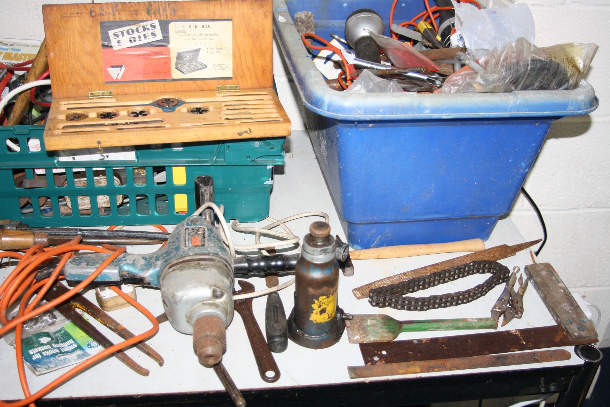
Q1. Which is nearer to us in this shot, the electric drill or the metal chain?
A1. the electric drill

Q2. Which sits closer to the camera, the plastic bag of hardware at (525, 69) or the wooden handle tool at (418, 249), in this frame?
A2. the plastic bag of hardware

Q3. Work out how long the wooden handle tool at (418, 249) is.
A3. 11 inches

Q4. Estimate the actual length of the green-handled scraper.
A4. 10 inches

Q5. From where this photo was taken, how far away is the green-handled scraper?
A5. 46 inches

